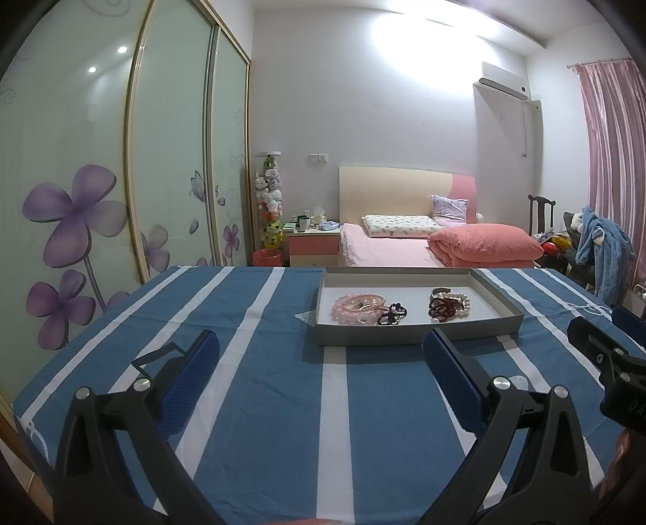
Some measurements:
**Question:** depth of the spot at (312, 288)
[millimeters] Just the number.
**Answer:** 477

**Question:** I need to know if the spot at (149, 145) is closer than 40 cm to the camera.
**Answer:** no

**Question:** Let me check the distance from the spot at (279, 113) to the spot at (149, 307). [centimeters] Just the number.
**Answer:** 227.8

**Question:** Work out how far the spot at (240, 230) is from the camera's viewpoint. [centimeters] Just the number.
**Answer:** 209.6

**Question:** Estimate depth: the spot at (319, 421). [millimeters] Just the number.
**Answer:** 201

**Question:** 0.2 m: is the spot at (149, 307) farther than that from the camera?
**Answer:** yes

